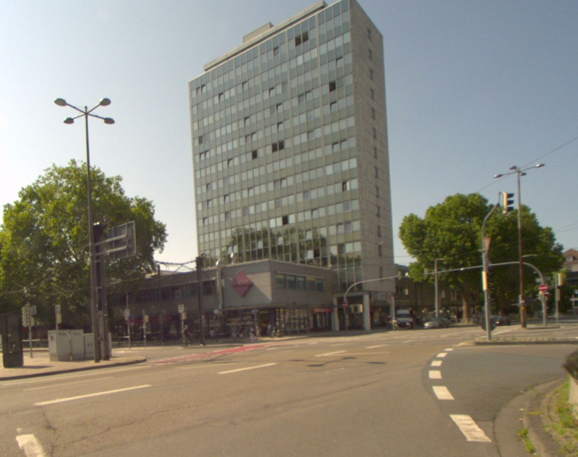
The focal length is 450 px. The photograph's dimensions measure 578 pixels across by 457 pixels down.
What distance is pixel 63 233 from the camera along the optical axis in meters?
47.7

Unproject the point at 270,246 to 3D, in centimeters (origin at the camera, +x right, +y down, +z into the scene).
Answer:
(-312, 266, 7106)

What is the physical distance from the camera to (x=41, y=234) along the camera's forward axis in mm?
46776

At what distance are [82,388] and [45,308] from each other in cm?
5396

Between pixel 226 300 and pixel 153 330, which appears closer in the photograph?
pixel 226 300

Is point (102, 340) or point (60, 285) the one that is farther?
point (60, 285)

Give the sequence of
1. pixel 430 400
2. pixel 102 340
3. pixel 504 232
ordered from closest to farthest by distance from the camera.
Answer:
pixel 430 400
pixel 102 340
pixel 504 232

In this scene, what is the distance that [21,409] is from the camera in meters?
8.21

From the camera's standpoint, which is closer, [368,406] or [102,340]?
[368,406]

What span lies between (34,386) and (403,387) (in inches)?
435

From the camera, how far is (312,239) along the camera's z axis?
223 feet

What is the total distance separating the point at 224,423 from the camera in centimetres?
692

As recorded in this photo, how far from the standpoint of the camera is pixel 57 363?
69.5 feet

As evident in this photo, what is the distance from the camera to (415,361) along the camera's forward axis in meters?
16.3

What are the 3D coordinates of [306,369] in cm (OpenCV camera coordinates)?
(59, 446, 1449)

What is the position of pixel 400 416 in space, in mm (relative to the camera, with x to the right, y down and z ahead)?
(1856, 3137, 7770)

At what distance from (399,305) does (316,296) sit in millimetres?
28066

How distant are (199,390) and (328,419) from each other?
159 inches

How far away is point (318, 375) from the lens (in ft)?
42.7

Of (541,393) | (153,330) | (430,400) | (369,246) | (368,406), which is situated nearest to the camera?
(368,406)

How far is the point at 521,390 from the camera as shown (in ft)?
34.0

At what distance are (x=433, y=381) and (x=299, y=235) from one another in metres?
57.6

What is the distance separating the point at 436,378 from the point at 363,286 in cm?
5151
